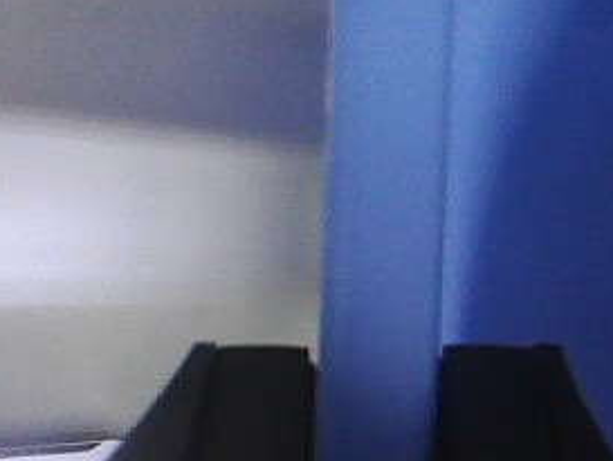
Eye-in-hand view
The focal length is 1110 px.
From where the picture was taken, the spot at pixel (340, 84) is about 11.1 cm away.
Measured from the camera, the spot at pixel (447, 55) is 11.3 cm away.
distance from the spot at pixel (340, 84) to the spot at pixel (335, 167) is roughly 0.8 cm
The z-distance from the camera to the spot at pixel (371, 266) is 10.7 cm.
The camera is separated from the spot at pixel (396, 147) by 11.1 cm.
